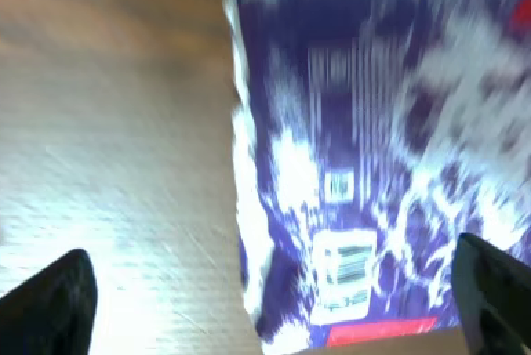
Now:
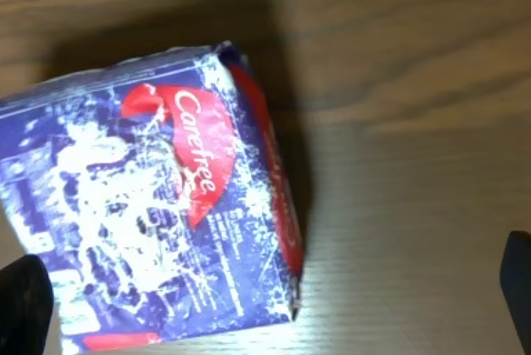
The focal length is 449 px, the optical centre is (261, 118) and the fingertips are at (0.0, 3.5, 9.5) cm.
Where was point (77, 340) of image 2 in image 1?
[322, 332]
